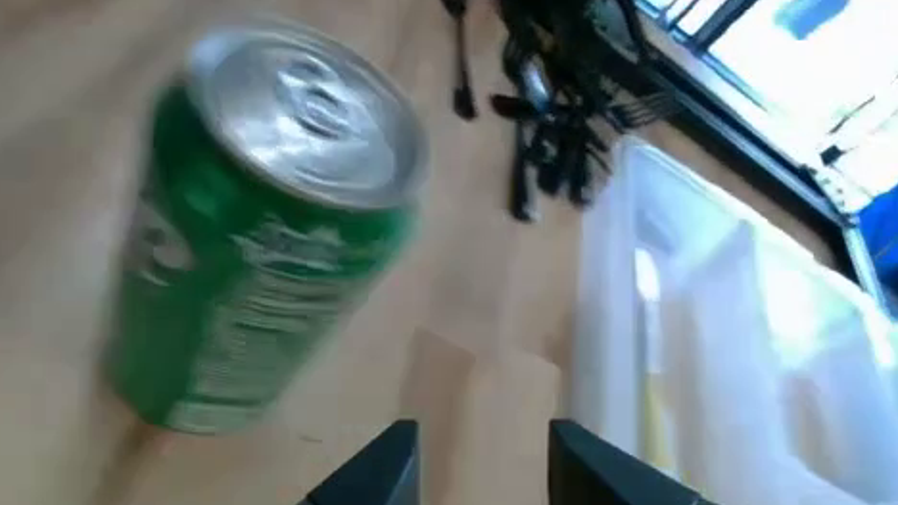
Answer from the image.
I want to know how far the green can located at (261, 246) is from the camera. 12.8 cm
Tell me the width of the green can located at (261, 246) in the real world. 5.7 cm
